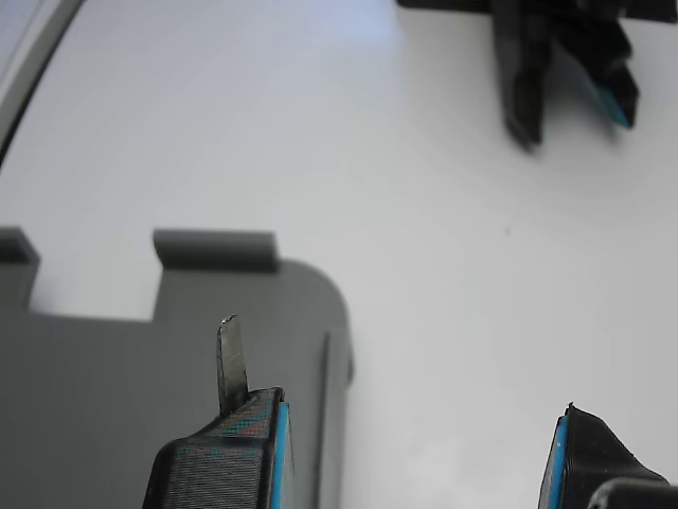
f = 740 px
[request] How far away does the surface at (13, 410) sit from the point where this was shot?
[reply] It's 28.1 cm away.
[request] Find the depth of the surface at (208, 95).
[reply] The depth is 44.3 cm.
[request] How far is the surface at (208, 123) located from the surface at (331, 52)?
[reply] 9.4 cm
